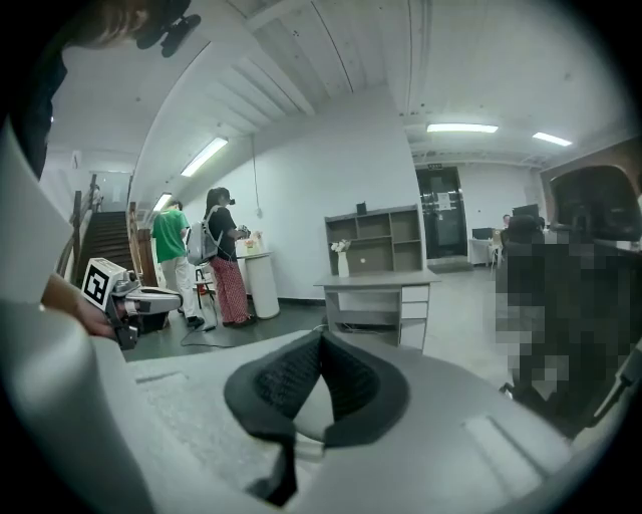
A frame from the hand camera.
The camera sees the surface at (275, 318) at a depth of 167 cm.
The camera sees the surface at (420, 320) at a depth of 105 cm.
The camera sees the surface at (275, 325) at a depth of 152 cm.
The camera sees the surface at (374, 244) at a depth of 152 cm.
